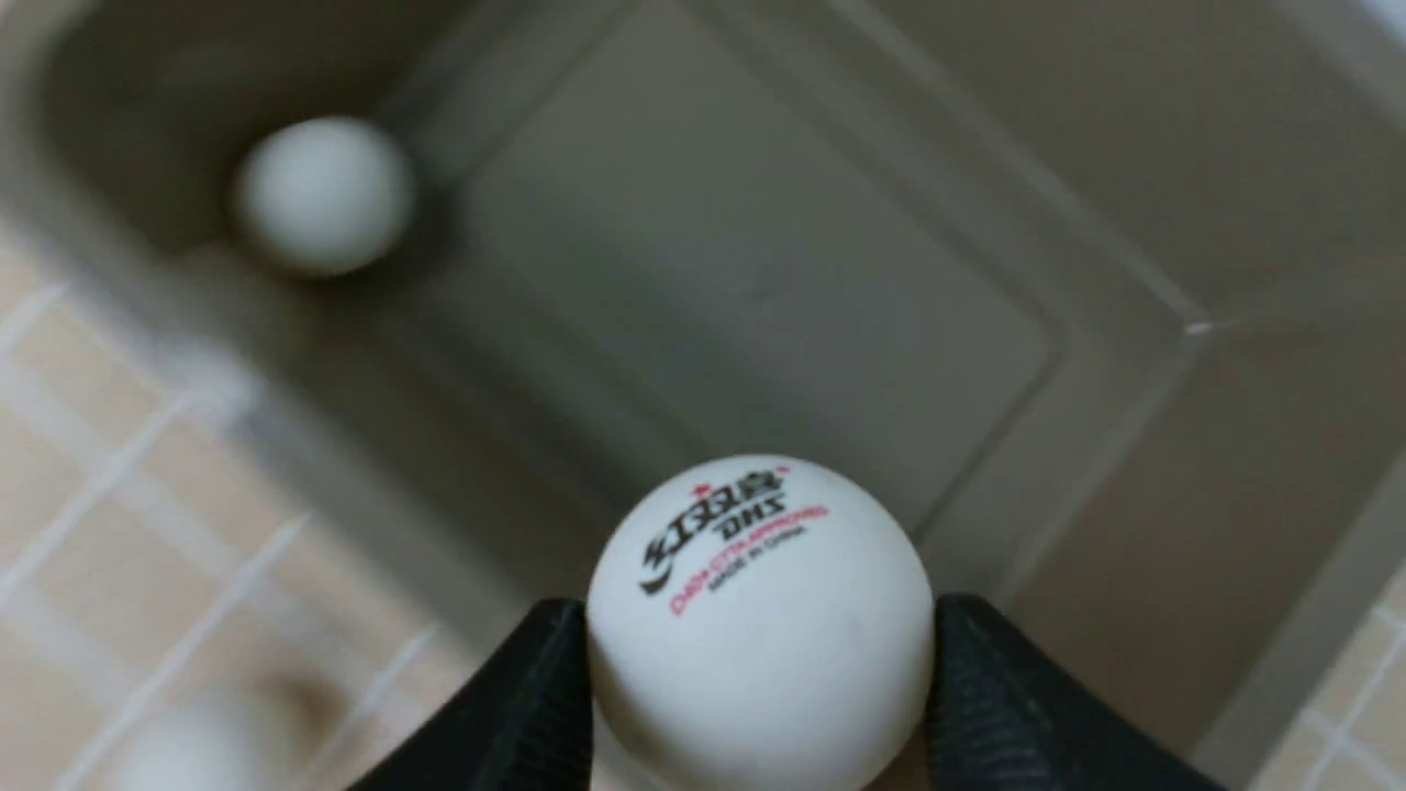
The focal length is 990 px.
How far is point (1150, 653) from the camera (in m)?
0.23
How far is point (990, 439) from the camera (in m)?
0.30
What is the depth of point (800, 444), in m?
0.29
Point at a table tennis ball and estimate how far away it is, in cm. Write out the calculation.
Location: (759, 602)
Opposite edges: (589, 623), (933, 623)
Size in the image = 933 - 589 = 344 px
Actual size ≈ 3.7 cm
Depth = focal length · actual size / size in the image = 990 · 3.7 / 344 = 10.6 cm
